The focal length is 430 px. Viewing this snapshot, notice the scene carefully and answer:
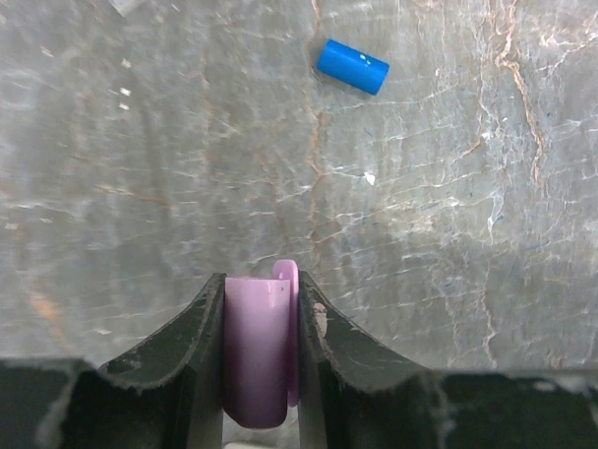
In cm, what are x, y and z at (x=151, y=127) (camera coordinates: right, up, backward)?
(-7.6, 5.0, -21.4)

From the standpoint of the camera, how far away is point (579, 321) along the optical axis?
9.17 inches

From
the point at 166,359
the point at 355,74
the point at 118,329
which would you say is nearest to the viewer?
the point at 166,359

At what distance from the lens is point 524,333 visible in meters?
0.235

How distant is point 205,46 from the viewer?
0.205 metres

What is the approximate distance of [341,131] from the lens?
0.213 m

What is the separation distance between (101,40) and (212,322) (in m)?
0.175

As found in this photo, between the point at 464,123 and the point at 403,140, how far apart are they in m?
0.030

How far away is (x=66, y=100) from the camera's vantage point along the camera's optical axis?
0.211m

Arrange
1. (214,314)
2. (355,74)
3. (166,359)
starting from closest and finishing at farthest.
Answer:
(166,359) < (214,314) < (355,74)

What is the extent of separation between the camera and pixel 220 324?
4.24 inches

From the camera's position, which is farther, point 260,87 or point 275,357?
point 260,87

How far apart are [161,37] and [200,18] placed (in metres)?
0.021

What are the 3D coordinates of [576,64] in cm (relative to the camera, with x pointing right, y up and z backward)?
(12.7, 7.4, -20.5)

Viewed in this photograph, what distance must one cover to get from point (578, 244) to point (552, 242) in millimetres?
13

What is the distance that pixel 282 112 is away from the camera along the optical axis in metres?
0.211

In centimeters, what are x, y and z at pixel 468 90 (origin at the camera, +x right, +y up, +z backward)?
(8.0, 6.4, -20.8)

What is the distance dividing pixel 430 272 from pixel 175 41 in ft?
0.572

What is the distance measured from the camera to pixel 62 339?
0.242 metres

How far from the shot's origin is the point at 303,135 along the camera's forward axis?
0.214 m

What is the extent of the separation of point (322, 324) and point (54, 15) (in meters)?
0.208

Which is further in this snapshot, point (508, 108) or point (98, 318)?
point (98, 318)
